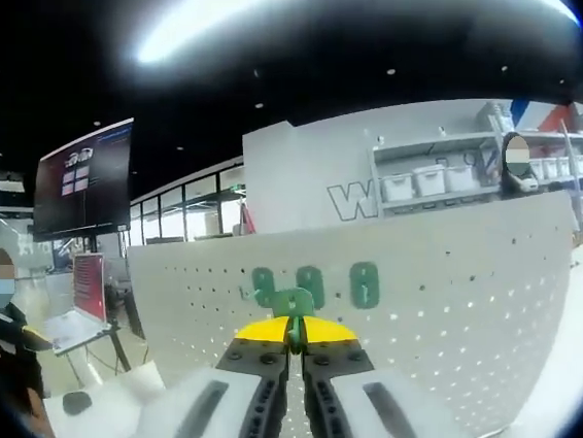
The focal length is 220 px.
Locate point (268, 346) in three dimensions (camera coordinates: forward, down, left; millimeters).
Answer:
(73, 49, 9)

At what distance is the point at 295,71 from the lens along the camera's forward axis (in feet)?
6.23

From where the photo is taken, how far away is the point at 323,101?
243.1 cm

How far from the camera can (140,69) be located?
1.38 metres

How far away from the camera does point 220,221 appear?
4.07m

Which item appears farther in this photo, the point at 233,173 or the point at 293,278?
the point at 233,173

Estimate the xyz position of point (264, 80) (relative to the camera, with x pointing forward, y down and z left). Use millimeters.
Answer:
(2009, -1492, 297)

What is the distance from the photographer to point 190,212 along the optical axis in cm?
444.9

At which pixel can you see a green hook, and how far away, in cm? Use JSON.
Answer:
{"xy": [293, 303], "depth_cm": 11.9}

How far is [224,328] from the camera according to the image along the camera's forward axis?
24.6cm

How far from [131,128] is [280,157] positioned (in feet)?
7.94

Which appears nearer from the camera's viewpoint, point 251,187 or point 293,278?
point 293,278

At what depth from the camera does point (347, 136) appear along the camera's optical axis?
2.63 metres

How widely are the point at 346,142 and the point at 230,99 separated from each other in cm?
156.0

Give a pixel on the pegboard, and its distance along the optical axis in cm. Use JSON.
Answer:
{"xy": [444, 293], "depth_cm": 15.1}

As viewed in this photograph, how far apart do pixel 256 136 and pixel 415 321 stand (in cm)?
315.1

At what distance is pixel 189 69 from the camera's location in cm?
162.5

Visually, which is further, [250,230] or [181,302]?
[250,230]

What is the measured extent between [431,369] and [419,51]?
254.2cm
